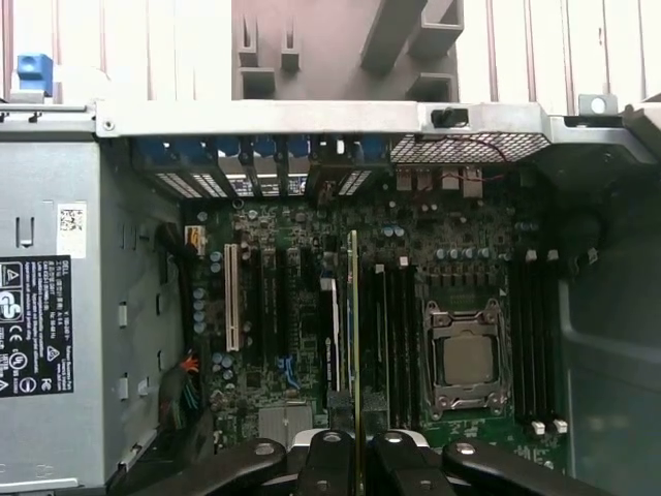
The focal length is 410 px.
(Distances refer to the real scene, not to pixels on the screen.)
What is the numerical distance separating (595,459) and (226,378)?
1.023 ft

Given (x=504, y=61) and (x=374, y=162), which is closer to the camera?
(x=374, y=162)

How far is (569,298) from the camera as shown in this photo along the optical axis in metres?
0.36

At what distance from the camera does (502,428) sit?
1.181ft

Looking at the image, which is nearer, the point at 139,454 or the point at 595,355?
the point at 139,454

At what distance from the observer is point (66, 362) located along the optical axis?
0.19m

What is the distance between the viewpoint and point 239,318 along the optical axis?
333 mm

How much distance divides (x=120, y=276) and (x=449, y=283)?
25.6 cm

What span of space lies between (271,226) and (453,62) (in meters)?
0.23

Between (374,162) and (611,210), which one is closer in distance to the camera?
(374,162)

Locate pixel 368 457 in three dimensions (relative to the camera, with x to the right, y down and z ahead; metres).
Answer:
(0.011, 0.055, 0.110)

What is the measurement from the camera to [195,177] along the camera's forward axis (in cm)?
25.9

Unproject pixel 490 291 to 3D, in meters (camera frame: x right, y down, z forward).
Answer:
(0.144, 0.034, 0.365)

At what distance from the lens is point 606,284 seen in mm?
319

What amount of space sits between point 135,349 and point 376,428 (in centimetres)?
17.0

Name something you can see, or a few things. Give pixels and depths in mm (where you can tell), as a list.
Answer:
- socket (468, 355): 353 mm
- ram (354, 341)

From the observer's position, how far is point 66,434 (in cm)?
18.9

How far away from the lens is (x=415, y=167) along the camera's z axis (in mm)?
338
